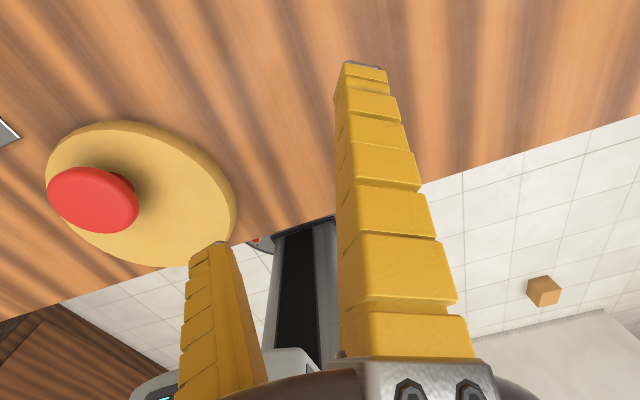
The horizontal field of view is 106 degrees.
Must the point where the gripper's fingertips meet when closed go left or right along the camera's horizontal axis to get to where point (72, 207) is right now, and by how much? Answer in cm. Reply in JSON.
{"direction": "left", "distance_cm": 17.0}

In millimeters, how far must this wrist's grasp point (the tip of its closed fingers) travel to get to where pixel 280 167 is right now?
82

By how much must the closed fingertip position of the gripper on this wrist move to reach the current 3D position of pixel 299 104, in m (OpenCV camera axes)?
(-0.017, -0.079, 0.038)

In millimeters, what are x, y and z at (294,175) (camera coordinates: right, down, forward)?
(-22, -21, 210)

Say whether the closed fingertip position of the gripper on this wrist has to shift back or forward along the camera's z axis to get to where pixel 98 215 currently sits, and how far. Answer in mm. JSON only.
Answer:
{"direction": "forward", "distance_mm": 29}

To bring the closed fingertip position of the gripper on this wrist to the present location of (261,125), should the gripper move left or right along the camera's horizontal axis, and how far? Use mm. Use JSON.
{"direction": "left", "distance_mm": 46}

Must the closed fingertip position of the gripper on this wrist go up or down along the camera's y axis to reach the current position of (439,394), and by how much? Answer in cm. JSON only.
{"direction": "down", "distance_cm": 1.7}

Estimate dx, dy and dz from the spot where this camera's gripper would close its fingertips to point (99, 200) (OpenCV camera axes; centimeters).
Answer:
(-15.1, -0.8, 2.3)

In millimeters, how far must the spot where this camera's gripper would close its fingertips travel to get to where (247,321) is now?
67

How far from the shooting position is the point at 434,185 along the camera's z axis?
49.14 inches

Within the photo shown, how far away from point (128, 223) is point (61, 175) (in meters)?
0.047

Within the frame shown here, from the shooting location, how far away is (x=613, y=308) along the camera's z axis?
6.641 feet

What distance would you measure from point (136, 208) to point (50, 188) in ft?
0.156

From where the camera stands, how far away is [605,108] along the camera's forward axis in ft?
0.641

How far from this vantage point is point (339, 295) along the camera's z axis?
0.061 meters

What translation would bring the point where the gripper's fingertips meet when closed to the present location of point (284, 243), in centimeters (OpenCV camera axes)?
(-14.5, 16.8, 84.0)

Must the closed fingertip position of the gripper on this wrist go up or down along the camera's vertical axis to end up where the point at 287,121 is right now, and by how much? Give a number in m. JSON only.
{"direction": "up", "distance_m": 0.069}

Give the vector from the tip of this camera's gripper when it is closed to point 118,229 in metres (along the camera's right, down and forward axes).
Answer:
(-0.149, 0.013, 0.037)

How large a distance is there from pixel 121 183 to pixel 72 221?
0.047 metres

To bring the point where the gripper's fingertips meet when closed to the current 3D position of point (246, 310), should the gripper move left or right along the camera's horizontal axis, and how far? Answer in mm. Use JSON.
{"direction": "left", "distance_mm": 33}
